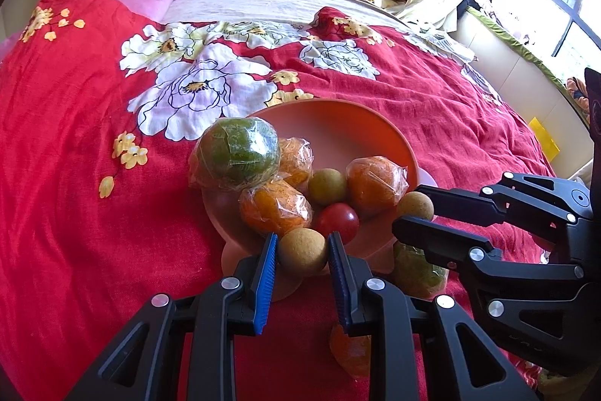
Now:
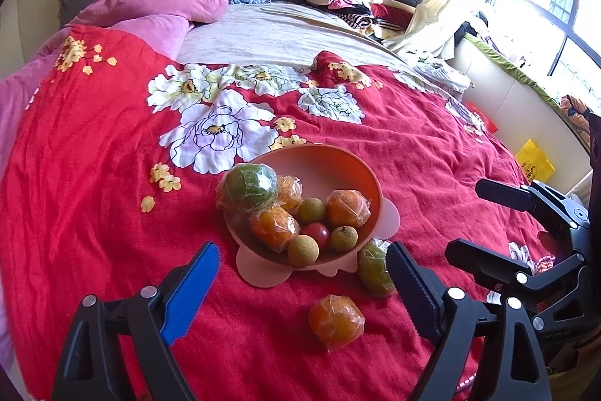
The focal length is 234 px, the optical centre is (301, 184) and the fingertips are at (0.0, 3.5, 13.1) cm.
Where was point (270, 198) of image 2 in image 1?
[268, 169]
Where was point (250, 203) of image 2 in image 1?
[238, 177]
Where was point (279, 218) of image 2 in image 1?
[284, 197]
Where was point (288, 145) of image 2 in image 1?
[291, 101]
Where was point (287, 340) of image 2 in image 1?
[298, 372]
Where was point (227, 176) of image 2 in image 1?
[204, 137]
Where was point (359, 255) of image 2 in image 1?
[397, 249]
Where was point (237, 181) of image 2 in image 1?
[217, 143]
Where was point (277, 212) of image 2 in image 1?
[280, 188]
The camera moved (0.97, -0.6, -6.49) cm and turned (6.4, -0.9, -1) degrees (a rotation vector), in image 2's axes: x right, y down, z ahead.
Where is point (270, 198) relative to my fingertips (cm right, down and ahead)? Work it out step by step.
Match in image 1: (268, 169)
Lens distortion: small
Without the rotation = (268, 169) rotated by (-6.4, 0.9, 1) degrees = (272, 195)
Disparity in y = 195 - 198 = -3 px, too small to triangulate
Depth ≈ 18.6 cm
Right of the camera = (x - centre x) * depth / focal length = (270 - 301) * 18.6 / 234 = -2.5 cm
Down from the camera = (y - centre y) * depth / focal length = (198 - 184) * 18.6 / 234 = 1.1 cm
From the fingertips = (right, down, depth) - fingertips = (-2.5, 1.1, 18.6) - (0.0, 3.5, 13.1) = (-2.5, -2.4, 5.5) cm
Between the fingers? no
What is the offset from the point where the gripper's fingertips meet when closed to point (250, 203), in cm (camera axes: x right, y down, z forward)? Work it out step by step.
Match in image 1: (238, 177)
Lens distortion: small
Without the rotation = (238, 177) rotated by (-6.4, 0.9, 1) degrees = (242, 202)
Disparity in x = 242 - 250 = -8 px, too small to triangulate
Depth ≈ 17.8 cm
Right of the camera = (x - centre x) * depth / focal length = (250 - 301) * 17.8 / 234 = -3.9 cm
Down from the camera = (y - centre y) * depth / focal length = (203 - 184) * 17.8 / 234 = 1.4 cm
From the fingertips = (right, down, depth) - fingertips = (-3.9, 1.4, 17.8) - (0.0, 3.5, 13.1) = (-3.9, -2.1, 4.7) cm
Between the fingers? no
